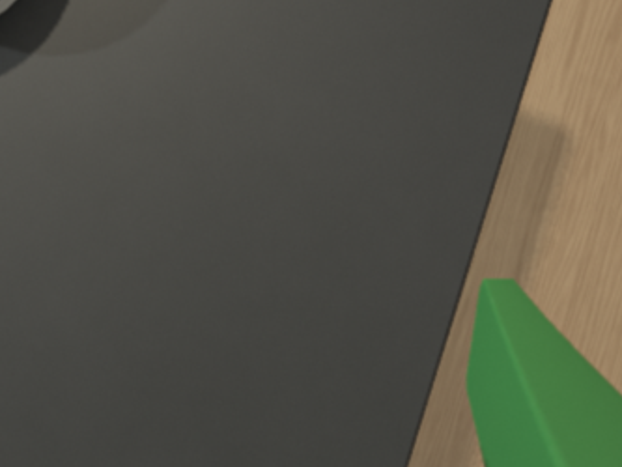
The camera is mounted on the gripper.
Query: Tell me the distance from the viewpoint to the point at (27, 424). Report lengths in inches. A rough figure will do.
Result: Approximately 13 inches
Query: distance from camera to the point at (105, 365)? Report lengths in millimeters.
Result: Approximately 344 millimeters
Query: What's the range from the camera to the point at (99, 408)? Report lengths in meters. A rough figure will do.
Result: Approximately 0.34 meters
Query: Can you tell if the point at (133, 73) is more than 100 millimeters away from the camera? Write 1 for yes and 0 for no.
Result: 1
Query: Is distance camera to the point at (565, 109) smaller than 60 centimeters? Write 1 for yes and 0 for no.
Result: 0
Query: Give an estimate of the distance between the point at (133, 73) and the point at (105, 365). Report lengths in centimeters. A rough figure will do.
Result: Approximately 9 centimeters
